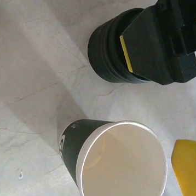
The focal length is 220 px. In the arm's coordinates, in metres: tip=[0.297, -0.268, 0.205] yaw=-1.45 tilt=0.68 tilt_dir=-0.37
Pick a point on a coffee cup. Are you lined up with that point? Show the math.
Coffee cup: pixel (120, 168)
Going straight down, the gripper lands at: (16, 118)
Gap right in the image ~ 0.110 m
Gap up in the image ~ -0.058 m
Image right, in the arm's axes = (cos(yaw), sin(yaw)) = (cos(-1.45), sin(-1.45)) = (0.121, -0.993)
Image up, in the arm's axes = (-sin(yaw), cos(yaw)) = (0.993, 0.121)
Move = gap right * image right + gap up * image up = 0.110 * (0.121, -0.993) + (-0.058) * (0.993, 0.121) = (-0.044, -0.116) m
New position = tip + move = (0.297, -0.268) + (-0.044, -0.116) = (0.253, -0.384) m
Length of the move = sqrt((-0.044)**2 + (-0.116)**2) = 0.124 m
Lined up (within 0.02 m)? 0.124 >= 0.02, so no
